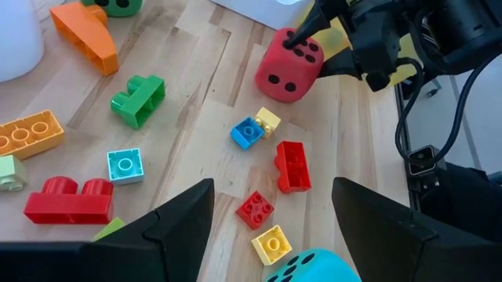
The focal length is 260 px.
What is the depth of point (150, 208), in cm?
27.6
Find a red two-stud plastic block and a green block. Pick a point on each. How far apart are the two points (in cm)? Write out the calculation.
Red two-stud plastic block: at (56, 207), depth: about 22.0 cm
Green block: at (135, 104), depth: about 28.9 cm
Difference in the image plane: about 10.7 cm
Depth difference = 28.9 - 22.0 = 6.9 cm
Straight-line distance = sqrt(difference in the image plane^2 + depth difference^2) = sqrt(10.7^2 + 6.9^2) = 12.7 cm
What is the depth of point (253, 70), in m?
0.42
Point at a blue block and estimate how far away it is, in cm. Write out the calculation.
Location: (126, 171)
Edge pixels: (123, 150), (127, 183)
Size in the image = sqrt((127 - 123)^2 + (183 - 150)^2) = 33 px
Actual size: about 3.5 cm
Depth = focal length * actual size / size in the image = 260 * 3.5 / 33 = 27.6 cm
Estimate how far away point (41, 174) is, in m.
0.26
